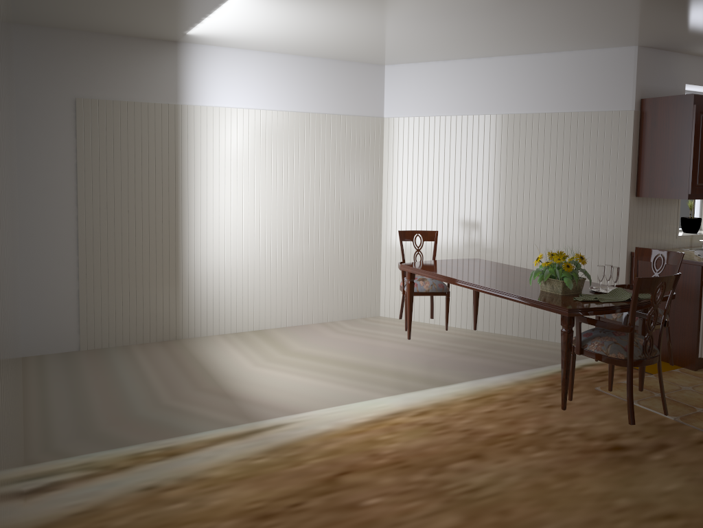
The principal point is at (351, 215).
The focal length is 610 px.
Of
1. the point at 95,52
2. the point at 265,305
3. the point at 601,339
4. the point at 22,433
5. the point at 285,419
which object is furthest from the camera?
the point at 265,305

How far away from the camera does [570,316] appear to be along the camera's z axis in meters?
3.07

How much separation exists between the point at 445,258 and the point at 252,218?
5.92 ft

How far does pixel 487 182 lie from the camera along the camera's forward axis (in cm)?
541

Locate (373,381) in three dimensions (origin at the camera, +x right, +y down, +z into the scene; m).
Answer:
(0.15, 1.14, 4.17)

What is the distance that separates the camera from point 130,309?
16.0 ft

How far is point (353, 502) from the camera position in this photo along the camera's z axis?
2641 mm

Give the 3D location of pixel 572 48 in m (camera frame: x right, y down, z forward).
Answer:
(1.79, -1.35, 4.91)

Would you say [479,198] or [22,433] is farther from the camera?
[479,198]

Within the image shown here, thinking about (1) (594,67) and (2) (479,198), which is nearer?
(1) (594,67)

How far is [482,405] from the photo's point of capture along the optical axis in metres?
3.76

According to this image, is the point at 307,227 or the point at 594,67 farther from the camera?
the point at 307,227

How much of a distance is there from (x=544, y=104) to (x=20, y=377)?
4.42m

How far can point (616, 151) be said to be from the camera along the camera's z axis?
16.0ft

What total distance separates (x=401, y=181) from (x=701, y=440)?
3.27 metres

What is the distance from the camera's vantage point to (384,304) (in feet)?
19.7

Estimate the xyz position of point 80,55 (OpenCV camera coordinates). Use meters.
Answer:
(-2.05, -1.21, 4.59)

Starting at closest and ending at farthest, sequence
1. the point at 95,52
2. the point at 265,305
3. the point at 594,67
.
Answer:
the point at 95,52 < the point at 594,67 < the point at 265,305

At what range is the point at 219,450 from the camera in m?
3.11

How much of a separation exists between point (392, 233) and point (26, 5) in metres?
3.54

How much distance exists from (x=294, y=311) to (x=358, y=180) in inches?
54.0

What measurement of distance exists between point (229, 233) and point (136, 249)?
771 mm

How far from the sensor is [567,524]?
251cm
